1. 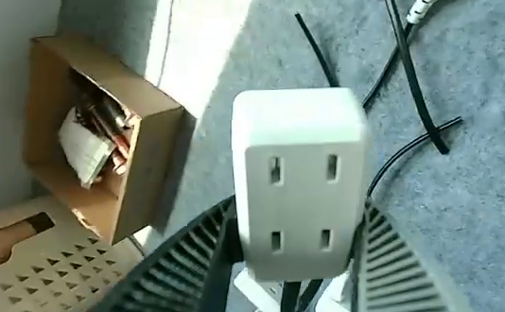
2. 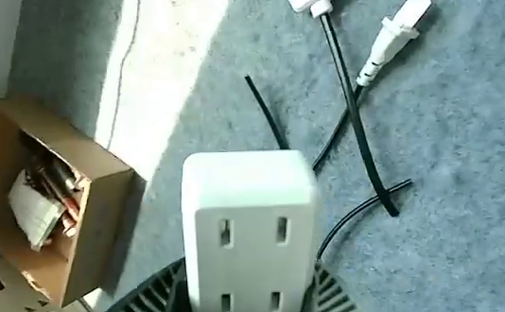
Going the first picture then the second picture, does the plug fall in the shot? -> Yes.
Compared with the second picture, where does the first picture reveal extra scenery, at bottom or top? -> Bottom.
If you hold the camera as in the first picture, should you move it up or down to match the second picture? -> Up.
